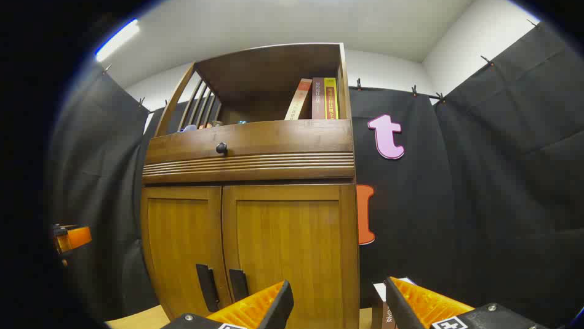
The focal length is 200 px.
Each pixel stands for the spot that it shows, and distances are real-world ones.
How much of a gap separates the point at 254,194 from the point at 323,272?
23.3 cm

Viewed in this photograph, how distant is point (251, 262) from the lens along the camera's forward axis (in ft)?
1.206

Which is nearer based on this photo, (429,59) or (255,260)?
(255,260)

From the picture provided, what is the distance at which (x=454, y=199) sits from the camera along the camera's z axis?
81.0 centimetres

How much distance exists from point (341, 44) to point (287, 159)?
595mm

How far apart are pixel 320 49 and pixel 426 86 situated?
189.1cm

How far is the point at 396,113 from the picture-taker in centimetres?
107.5

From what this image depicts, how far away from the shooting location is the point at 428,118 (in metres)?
1.027

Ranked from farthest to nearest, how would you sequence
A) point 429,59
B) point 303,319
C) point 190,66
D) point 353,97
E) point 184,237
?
point 429,59, point 353,97, point 190,66, point 184,237, point 303,319

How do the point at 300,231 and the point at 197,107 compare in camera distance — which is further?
the point at 197,107

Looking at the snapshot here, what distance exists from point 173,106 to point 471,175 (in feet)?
4.519

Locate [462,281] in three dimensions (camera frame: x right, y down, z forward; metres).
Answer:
(0.856, 0.667, 0.554)

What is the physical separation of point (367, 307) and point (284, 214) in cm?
84.7

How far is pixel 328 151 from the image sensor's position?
420 mm

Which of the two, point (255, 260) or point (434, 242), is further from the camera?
point (434, 242)

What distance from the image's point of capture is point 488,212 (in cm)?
54.4

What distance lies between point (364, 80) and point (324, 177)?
6.308 feet

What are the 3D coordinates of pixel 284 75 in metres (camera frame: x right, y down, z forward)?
(-0.051, -0.457, 0.818)

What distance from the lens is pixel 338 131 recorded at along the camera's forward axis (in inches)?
17.27

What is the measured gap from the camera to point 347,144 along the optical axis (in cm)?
42.2

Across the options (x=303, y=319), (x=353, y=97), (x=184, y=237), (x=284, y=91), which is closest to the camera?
(x=303, y=319)

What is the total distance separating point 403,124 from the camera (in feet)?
3.393

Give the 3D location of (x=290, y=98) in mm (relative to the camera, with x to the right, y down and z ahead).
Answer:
(-18, -384, 965)
